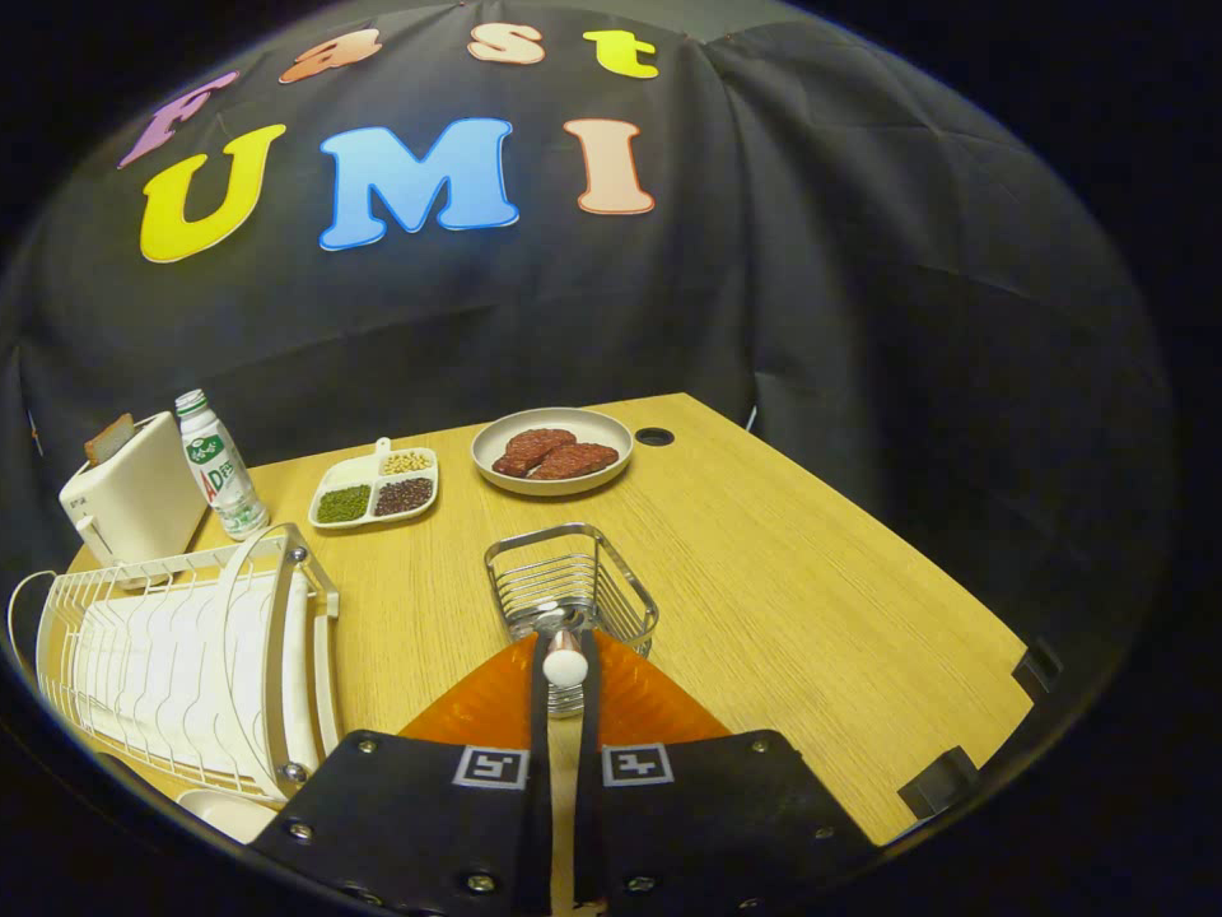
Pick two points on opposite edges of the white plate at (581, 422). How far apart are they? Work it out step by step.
Actual size: about 18.5 cm
Edge pixels: (471, 451), (630, 451)
Size in pixels = 630 - 471 = 159 px
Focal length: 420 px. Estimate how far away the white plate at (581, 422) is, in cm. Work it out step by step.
Distance = focal length * actual size / size in pixels = 420 * 18.5 / 159 = 48.9 cm
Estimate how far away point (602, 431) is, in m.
0.51
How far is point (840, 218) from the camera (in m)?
0.51
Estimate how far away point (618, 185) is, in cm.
59.2
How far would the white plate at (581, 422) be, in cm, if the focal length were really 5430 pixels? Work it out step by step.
Distance = focal length * actual size / size in pixels = 5430 * 18.5 / 159 = 631.8 cm
